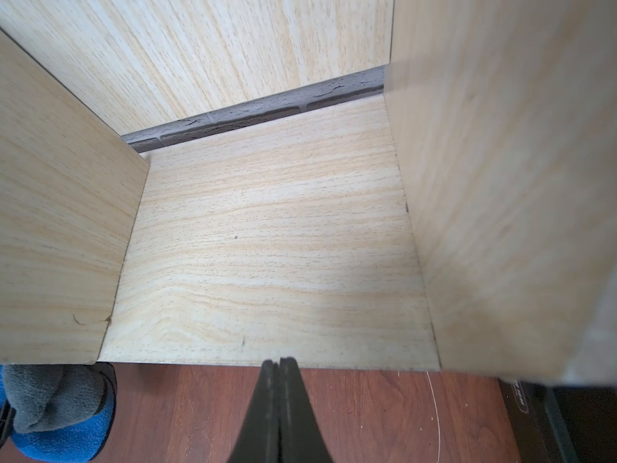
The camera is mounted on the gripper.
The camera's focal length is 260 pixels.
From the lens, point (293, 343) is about 13.0 centimeters away.
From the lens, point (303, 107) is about 19.2 centimeters away.
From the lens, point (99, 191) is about 15.9 centimeters away.
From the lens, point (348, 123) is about 17.4 centimeters away.
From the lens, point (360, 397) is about 32.2 centimeters away.
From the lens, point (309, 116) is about 18.4 centimeters away.
